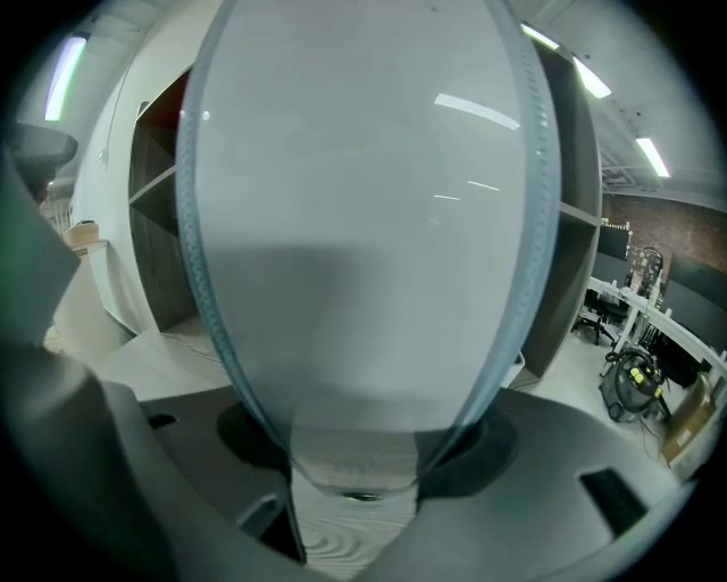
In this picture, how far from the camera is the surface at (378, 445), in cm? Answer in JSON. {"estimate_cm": 5.5}
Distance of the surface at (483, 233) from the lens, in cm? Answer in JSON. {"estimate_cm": 3.3}
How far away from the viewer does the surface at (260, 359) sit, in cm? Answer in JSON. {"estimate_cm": 4.9}
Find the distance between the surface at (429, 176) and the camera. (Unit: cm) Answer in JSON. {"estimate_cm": 3.1}
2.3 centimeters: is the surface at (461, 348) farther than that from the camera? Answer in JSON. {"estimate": true}
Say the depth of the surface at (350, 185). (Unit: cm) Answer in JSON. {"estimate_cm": 3.2}
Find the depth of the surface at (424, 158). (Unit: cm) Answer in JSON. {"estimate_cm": 2.9}
